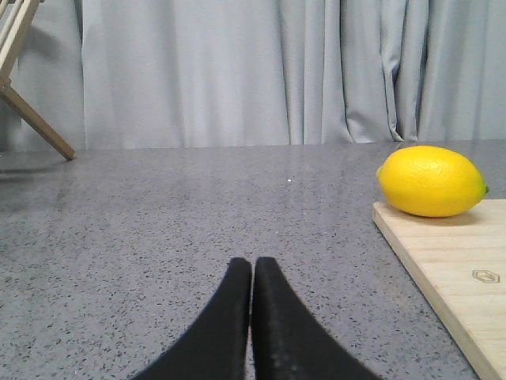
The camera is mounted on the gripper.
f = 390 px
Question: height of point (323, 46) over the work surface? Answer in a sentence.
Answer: It's 7 inches up.

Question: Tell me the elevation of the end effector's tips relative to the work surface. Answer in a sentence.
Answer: The drop is 4 inches.

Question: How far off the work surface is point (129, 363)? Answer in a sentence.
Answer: It's 0 inches up.

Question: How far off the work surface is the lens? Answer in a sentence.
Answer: The camera is at 7 inches.

